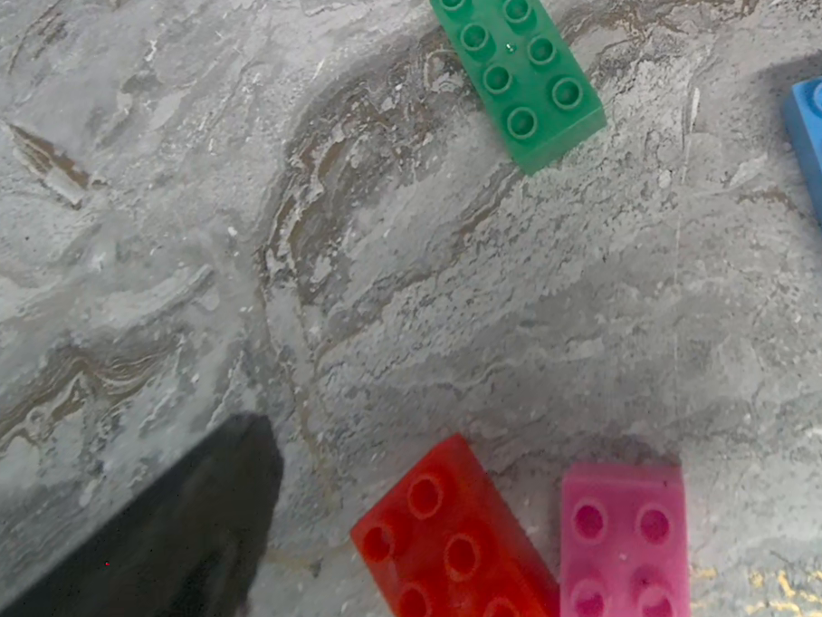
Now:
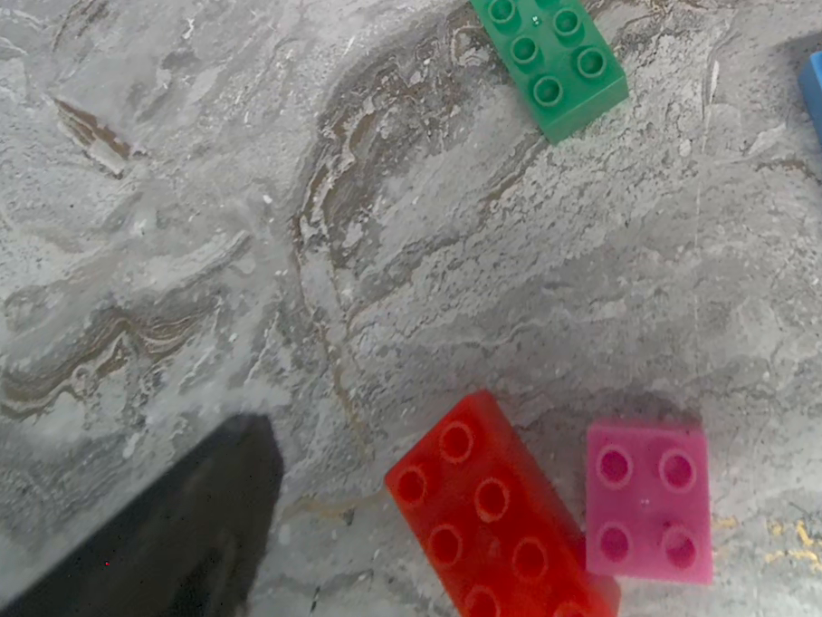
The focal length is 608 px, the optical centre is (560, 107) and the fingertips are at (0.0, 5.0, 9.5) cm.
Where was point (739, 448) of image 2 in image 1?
[719, 494]
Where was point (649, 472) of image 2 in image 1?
[625, 528]
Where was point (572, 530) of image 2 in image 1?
[547, 581]
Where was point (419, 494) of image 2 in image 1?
[386, 552]
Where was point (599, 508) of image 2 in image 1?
[574, 566]
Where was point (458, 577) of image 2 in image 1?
out of view
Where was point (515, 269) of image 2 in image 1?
[489, 306]
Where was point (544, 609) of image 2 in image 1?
out of view
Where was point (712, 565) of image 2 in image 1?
out of view
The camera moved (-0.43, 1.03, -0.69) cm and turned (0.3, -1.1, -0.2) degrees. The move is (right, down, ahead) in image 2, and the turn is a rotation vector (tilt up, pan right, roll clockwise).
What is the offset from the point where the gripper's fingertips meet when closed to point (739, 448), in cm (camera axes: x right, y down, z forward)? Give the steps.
In image 1: (719, 494)
Lens distortion: small
Without the rotation = (719, 494) rotated by (-0.3, 1.1, 0.2) degrees = (731, 501)
Disparity in y = 501 − 448 = 53 px
Pixels from centre = 501 − 107 = 394 px
Depth = (focal length × move down − pixels from centre × move ahead) / disparity = (608 × 1.03 − 394 × (-0.69)) / 53 = (626.24 − (-271.86)) / 53 = 898.1 / 53 = 16.9 cm
Right of the camera ≈ 5.0 cm
Down from the camera ≈ 8.9 cm
From the fingertips = (right, down, depth) − fingertips = (5.0, 8.9, 16.9) − (0.0, 5.0, 9.5) = (5.0, 3.9, 7.4) cm
Would the fingertips close on that exact spot? no
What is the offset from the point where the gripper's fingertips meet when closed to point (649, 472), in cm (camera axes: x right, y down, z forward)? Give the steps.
In image 1: (625, 528)
Lens distortion: small
Without the rotation = (625, 528) rotated by (-0.3, 1.1, 0.2) degrees = (636, 534)
Disparity in y = 534 − 472 = 62 px
Pixels from centre = 534 − 107 = 427 px
Depth = (focal length × move down − pixels from centre × move ahead) / disparity = (608 × 1.03 − 427 × (-0.69)) / 62 = (626.24 − (-294.63)) / 62 = 920.87 / 62 = 14.9 cm
Right of the camera ≈ 2.2 cm
Down from the camera ≈ 8.4 cm
From the fingertips = (right, down, depth) − fingertips = (2.2, 8.4, 14.9) − (0.0, 5.0, 9.5) = (2.2, 3.4, 5.4) cm
Would the fingertips close on that exact spot? no
